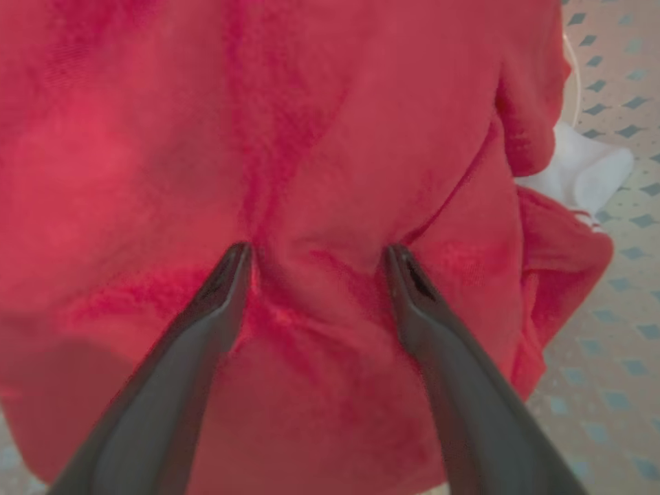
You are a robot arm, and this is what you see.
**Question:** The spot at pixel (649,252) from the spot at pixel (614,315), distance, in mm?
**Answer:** 27 mm

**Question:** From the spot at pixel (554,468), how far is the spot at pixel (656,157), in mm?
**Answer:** 145 mm

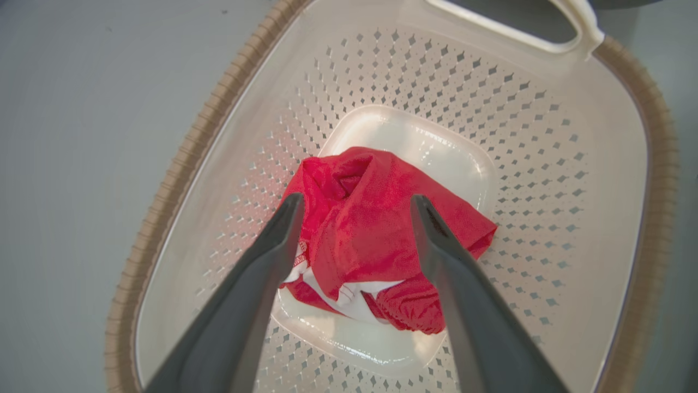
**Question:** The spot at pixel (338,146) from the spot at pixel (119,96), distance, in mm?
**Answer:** 285 mm

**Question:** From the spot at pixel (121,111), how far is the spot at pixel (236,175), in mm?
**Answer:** 269 mm

